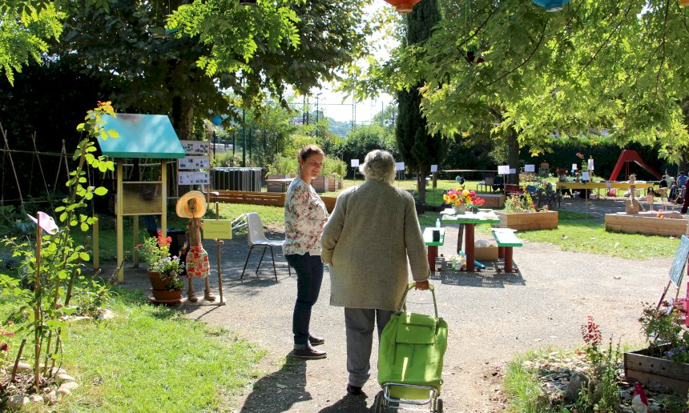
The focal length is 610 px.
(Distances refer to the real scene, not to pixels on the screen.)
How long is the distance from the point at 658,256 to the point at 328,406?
28.3 feet

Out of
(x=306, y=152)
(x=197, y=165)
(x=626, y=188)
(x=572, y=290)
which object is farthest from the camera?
(x=626, y=188)

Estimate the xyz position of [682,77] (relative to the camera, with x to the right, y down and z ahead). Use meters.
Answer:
(2.88, -1.10, 5.15)

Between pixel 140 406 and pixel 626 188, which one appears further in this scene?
pixel 626 188

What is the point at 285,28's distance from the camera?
21.7 ft

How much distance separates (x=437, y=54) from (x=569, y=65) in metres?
1.32

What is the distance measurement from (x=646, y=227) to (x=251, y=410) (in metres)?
12.1

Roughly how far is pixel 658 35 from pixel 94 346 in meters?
5.49

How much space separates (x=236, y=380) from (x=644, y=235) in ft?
37.8

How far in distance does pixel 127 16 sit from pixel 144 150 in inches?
262

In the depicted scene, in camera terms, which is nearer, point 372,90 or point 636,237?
point 372,90

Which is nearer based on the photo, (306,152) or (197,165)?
(306,152)

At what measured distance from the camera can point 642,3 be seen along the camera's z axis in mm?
5761

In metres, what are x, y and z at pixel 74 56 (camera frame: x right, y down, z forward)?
(-6.05, -3.37, 13.73)

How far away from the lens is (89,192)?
12.4ft

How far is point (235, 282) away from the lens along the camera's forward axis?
27.6 feet

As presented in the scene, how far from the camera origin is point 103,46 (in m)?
12.6

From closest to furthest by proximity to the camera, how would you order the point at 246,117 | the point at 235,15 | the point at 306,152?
the point at 306,152
the point at 235,15
the point at 246,117

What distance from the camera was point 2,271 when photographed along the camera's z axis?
300 inches

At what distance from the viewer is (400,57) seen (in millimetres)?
6066

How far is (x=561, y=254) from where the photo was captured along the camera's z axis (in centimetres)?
1093

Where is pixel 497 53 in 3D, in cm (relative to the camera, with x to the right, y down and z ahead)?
(127, -127, 503)

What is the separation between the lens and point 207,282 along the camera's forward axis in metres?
7.15
